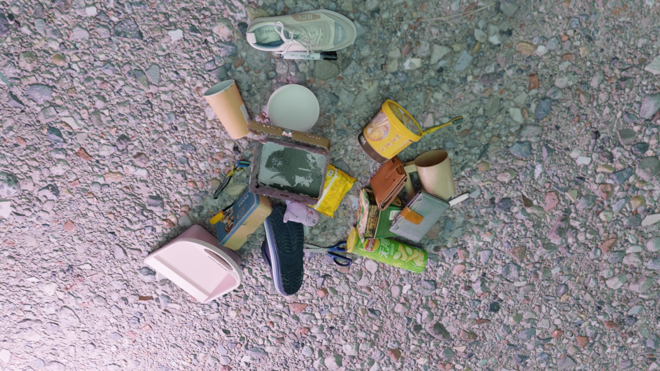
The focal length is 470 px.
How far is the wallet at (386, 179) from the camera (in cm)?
114.1
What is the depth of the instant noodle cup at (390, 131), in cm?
111.3
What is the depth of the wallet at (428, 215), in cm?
115.3
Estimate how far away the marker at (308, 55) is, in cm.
107.4
